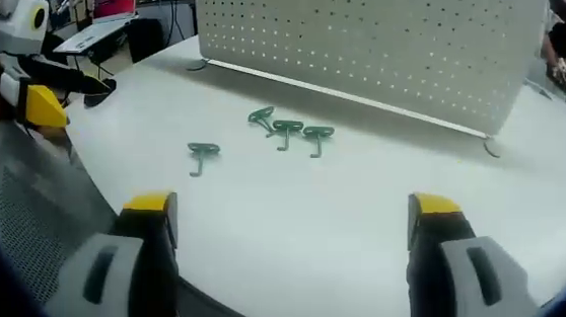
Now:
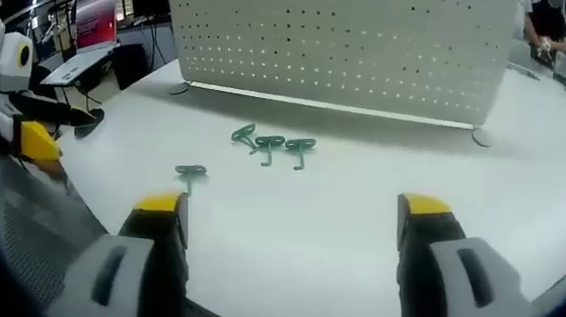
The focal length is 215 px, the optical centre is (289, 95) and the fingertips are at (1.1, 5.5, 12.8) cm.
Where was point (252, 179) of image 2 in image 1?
[266, 163]
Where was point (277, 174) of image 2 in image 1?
[292, 160]
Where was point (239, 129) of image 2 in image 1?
[257, 111]
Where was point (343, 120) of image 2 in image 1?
[363, 112]
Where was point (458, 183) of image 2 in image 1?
[468, 190]
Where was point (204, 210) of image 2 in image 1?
[214, 190]
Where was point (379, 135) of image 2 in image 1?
[397, 132]
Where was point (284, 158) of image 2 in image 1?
[301, 144]
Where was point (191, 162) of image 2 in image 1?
[205, 140]
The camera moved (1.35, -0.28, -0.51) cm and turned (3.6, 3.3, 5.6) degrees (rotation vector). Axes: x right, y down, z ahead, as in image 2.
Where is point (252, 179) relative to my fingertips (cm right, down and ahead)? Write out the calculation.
Same point in image 1: (266, 163)
Lens distortion: small
With the camera's turn undone = (266, 163) rotated by (-3.6, -3.3, -5.6) degrees = (260, 181)
Parallax in x = 260 − 252 = 8 px, too small to triangulate
Estimated depth ≈ 26.3 cm
Right of the camera ≈ -5.0 cm
Down from the camera ≈ 11.0 cm
Offset = (right, down, depth) − fingertips = (-5.0, 11.0, 26.3) − (1.1, 5.5, 12.8) = (-6.1, 5.5, 13.5) cm
Would closing now pinch that exact spot? no
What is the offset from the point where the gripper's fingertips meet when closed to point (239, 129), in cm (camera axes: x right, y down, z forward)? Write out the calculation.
Same point in image 1: (257, 111)
Lens distortion: small
With the camera's turn undone = (257, 111) rotated by (-3.6, -3.3, -5.6) degrees = (246, 129)
Parallax in x = 246 − 239 = 7 px, too small to triangulate
Estimated depth ≈ 33.1 cm
Right of the camera ≈ -7.9 cm
Down from the camera ≈ 5.3 cm
Offset = (right, down, depth) − fingertips = (-7.9, 5.3, 33.1) − (1.1, 5.5, 12.8) = (-9.0, -0.2, 20.3) cm
Would closing now pinch that exact spot? no
